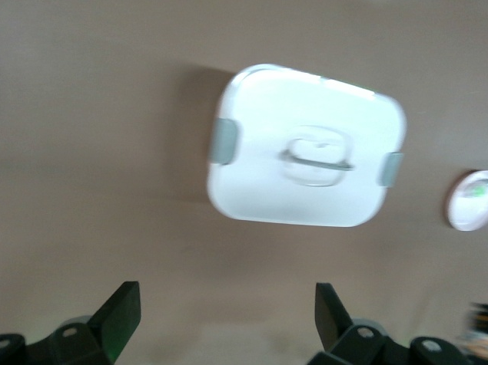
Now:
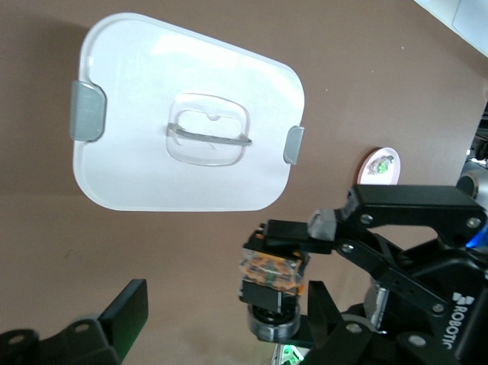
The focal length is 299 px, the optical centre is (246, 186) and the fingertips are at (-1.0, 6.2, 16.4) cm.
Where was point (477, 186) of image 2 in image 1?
out of view
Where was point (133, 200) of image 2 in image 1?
[249, 212]
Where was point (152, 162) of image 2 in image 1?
[268, 182]
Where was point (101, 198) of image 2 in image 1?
[227, 209]
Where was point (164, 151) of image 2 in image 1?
[278, 173]
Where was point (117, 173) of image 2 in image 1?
[240, 190]
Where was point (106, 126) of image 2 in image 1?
[238, 153]
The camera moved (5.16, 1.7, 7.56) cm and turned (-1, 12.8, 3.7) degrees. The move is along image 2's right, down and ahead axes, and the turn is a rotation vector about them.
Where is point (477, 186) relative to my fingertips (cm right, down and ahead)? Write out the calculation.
In image 1: out of view, so can't triangulate
Depth by eye ≈ 20.8 cm
Right of the camera ≈ 16.3 cm
Down from the camera ≈ 0.0 cm
From the fingertips = (right, down, depth) - fingertips = (16.3, 0.0, 20.8) - (-1.0, 6.2, 16.4) = (17.3, -6.2, 4.4) cm
Would closing now pinch that exact spot? no
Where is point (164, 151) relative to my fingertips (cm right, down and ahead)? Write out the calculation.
In image 1: (278, 173)
Lens distortion: small
Corrected for the turn = (278, 173) rotated by (1, -12.8, -3.7) degrees = (210, 168)
Parallax in x = 210 - 164 = 46 px
Pixels from centre = 210 - 246 = -36 px
Depth = (focal length × move right - pixels from centre × move ahead) / parallax = (299 × 5.16 - (-36) × 7.56) / 46 = (1542.84 - (-272.16)) / 46 = 1815 / 46 = 39.5 cm
Right of the camera = (x - centre x) × depth / focal length = (164 - 246) × 39.5 / 299 = -10.8 cm
Down from the camera = (y - centre y) × depth / focal length = (151 - 186) × 39.5 / 299 = -4.6 cm
From the fingertips = (right, down, depth) - fingertips = (-10.8, -4.6, 39.5) - (-1.0, 6.2, 16.4) = (-9.8, -10.8, 23.1) cm
Would closing now pinch that exact spot? no
